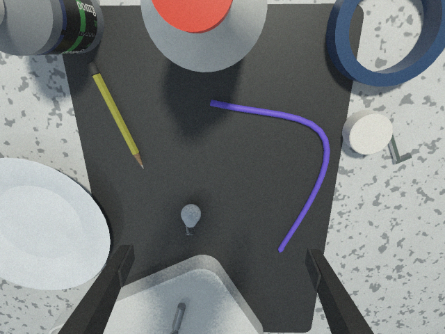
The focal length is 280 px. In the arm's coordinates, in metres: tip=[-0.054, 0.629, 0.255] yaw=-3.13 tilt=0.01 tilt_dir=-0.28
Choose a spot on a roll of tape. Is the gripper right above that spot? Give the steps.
Roll of tape: pixel (403, 68)
Where the gripper would land: (224, 129)
Gap right in the image ≈ 0.159 m
Gap up in the image ≈ 0.067 m
Image right, in the arm's axes = (cos(yaw), sin(yaw)) = (cos(-3.13), sin(-3.13)) = (-1.000, -0.012)
Image up, in the arm's axes = (-sin(yaw), cos(yaw)) = (0.012, -1.000)
Move = gap right × image right + gap up × image up = 0.159 × (-1.000, -0.012) + 0.067 × (0.012, -1.000) = (-0.158, -0.069) m
Target = tip + move = (-0.054, 0.629) + (-0.158, -0.069) = (-0.212, 0.560) m
Distance to move = √((-0.158)² + (-0.069)²) = 0.172 m
Lined up (within 0.02 m)? 0.172 ≥ 0.02, so no
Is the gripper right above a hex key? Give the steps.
Hex key: pixel (396, 153)
Where the gripper would land: (224, 129)
Gap right in the image ≈ 0.185 m
Gap up in the image ≈ -0.020 m
Image right, in the arm's axes = (cos(yaw), sin(yaw)) = (cos(-3.13), sin(-3.13)) = (-1.000, -0.012)
Image up, in the arm's axes = (-sin(yaw), cos(yaw)) = (0.012, -1.000)
Move = gap right × image right + gap up × image up = 0.185 × (-1.000, -0.012) + (-0.020) × (0.012, -1.000) = (-0.185, 0.018) m
Target = tip + move = (-0.054, 0.629) + (-0.185, 0.018) = (-0.239, 0.647) m
Distance to move = √((-0.185)² + 0.018²) = 0.186 m
Lined up (within 0.02 m)? 0.186 ≥ 0.02, so no
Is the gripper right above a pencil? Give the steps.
Pencil: pixel (114, 110)
Where the gripper would land: (224, 129)
Gap right in the image ≈ -0.114 m
Gap up in the image ≈ 0.018 m
Image right, in the arm's axes = (cos(yaw), sin(yaw)) = (cos(-3.13), sin(-3.13)) = (-1.000, -0.012)
Image up, in the arm's axes = (-sin(yaw), cos(yaw)) = (0.012, -1.000)
Move = gap right × image right + gap up × image up = -0.114 × (-1.000, -0.012) + 0.018 × (0.012, -1.000) = (0.114, -0.017) m
Target = tip + move = (-0.054, 0.629) + (0.114, -0.017) = (0.060, 0.612) m
Distance to move = √(0.114² + (-0.017)²) = 0.115 m
Lined up (within 0.02 m)? 0.115 ≥ 0.02, so no
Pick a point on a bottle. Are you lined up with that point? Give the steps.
Bottle: pixel (201, 18)
Where the gripper would land: (224, 129)
Gap right in the image ≈ -0.009 m
Gap up in the image ≈ 0.090 m
Image right, in the arm's axes = (cos(yaw), sin(yaw)) = (cos(-3.13), sin(-3.13)) = (-1.000, -0.012)
Image up, in the arm's axes = (-sin(yaw), cos(yaw)) = (0.012, -1.000)
Move = gap right × image right + gap up × image up = -0.009 × (-1.000, -0.012) + 0.090 × (0.012, -1.000) = (0.010, -0.090) m
Target = tip + move = (-0.054, 0.629) + (0.010, -0.090) = (-0.044, 0.539) m
Distance to move = √(0.010² + (-0.090)²) = 0.091 m
Lined up (within 0.02 m)? 0.091 ≥ 0.02, so no
